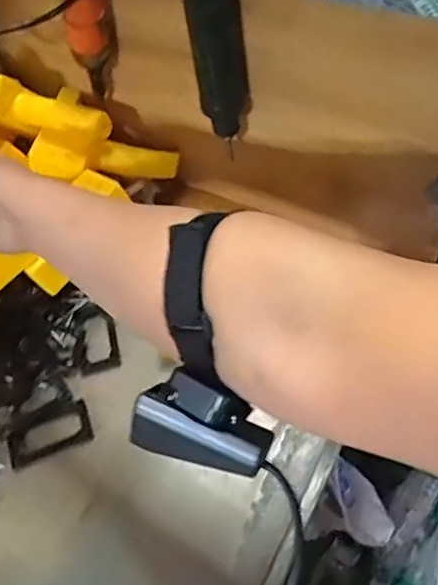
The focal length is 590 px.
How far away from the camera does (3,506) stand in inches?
20.94

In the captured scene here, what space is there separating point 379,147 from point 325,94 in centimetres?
7.1

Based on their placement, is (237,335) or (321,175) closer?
(237,335)

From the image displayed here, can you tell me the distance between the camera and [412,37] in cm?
41.1

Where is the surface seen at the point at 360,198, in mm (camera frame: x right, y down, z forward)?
(148, -99, 599)

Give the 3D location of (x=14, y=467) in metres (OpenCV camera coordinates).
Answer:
(-0.182, 0.154, 0.550)

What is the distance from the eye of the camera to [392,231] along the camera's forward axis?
61.1cm

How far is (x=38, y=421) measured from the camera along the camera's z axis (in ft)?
1.868

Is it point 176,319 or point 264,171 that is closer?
point 176,319

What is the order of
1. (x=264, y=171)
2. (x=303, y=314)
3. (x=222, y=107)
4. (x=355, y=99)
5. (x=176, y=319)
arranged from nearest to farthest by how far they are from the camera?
(x=303, y=314), (x=176, y=319), (x=355, y=99), (x=222, y=107), (x=264, y=171)

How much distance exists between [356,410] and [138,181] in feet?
1.636

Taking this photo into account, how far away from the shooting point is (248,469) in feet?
0.944

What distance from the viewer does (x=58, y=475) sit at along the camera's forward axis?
1.778ft

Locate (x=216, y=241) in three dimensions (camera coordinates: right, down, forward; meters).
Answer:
(-0.001, -0.026, 0.287)

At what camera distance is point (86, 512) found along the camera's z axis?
51.8 cm

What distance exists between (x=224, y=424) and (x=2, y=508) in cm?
33.0

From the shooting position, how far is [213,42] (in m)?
0.510

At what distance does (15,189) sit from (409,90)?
1.016ft

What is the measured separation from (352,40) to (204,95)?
6.38 inches

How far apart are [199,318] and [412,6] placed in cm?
87.5

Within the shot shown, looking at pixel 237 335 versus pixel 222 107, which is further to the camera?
pixel 222 107

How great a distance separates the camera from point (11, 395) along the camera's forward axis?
1.953 ft

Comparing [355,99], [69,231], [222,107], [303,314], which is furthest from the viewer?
[222,107]
